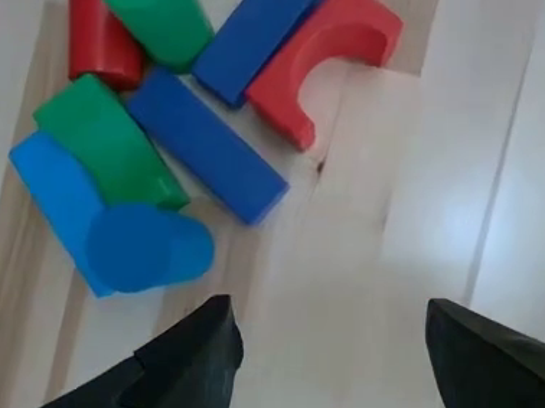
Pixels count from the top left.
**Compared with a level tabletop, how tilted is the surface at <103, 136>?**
About 33°.

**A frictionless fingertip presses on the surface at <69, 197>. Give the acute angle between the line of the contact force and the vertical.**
About 2°.

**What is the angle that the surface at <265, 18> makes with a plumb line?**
About 89°.

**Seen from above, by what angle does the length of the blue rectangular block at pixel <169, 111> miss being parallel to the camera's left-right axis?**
About 44°.

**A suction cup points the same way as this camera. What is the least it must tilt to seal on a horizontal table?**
About 8°.

